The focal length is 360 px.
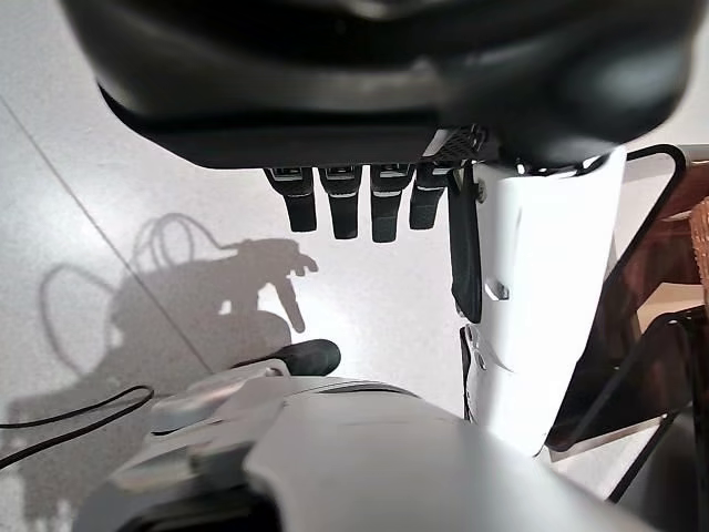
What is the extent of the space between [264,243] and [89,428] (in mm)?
298

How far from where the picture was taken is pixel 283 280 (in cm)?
47.9

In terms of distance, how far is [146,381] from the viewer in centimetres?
43.4

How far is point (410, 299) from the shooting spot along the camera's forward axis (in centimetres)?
51.3

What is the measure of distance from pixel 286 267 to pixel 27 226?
0.311 metres

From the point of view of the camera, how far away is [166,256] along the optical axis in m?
0.454

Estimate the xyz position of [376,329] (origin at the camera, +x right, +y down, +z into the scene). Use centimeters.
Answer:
(1.7, 9.7, 49.7)

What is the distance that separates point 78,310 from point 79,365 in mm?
64

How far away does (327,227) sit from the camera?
1.643 feet

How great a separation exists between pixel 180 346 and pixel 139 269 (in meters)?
0.109

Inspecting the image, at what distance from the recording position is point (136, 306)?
0.442 m

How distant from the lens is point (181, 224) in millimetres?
463

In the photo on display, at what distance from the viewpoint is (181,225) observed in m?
0.462

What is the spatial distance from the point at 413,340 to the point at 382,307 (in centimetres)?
6.5

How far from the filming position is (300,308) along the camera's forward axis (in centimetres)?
47.9

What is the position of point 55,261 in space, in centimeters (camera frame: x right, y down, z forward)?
(-37.4, 0.1, 43.2)

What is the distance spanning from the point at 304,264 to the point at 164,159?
0.228m

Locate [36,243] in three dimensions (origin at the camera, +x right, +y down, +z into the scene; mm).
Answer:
(-397, -20, 430)
